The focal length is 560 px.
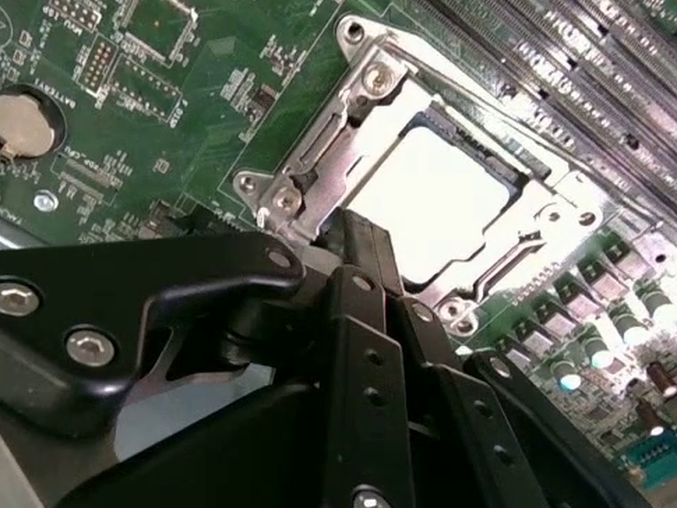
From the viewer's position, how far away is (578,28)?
0.150 m

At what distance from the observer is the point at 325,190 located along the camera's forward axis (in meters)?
0.171

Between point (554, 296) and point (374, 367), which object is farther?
point (554, 296)

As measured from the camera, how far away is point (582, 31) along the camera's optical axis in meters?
0.150

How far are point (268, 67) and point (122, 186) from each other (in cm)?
6.3

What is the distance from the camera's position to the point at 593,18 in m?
0.148

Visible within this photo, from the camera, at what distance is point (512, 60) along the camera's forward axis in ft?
0.504

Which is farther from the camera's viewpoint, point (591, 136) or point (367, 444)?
point (591, 136)

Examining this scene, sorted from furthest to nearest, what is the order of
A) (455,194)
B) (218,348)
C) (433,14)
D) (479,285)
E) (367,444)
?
(479,285) > (455,194) > (433,14) > (218,348) > (367,444)

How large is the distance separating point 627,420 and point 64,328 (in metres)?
0.229

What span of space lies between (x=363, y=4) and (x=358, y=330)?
9.6 cm

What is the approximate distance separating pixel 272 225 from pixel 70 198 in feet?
0.227

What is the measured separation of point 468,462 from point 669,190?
133 mm

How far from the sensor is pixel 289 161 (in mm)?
169

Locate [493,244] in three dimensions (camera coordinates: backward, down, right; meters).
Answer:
(-0.180, -0.003, 0.050)

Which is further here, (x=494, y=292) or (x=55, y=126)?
(x=494, y=292)

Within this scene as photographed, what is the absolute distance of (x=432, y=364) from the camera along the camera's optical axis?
10.3 centimetres

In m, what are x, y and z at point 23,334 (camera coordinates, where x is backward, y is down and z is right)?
(-0.067, 0.010, -0.039)

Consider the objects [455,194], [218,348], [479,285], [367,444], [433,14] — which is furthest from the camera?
[479,285]

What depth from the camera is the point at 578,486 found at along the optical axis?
3.65 inches

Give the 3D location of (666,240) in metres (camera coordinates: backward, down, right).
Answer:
(-0.185, -0.004, 0.107)

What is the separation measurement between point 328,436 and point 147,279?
39mm

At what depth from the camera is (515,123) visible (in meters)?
0.165
